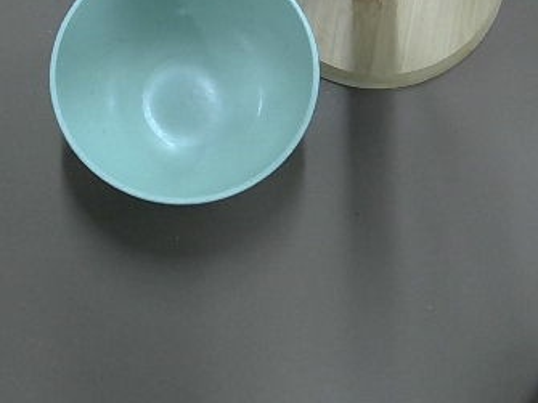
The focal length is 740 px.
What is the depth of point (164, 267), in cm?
40.6
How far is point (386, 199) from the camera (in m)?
0.409
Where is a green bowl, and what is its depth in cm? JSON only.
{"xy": [185, 69], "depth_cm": 41.7}
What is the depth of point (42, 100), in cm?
42.9
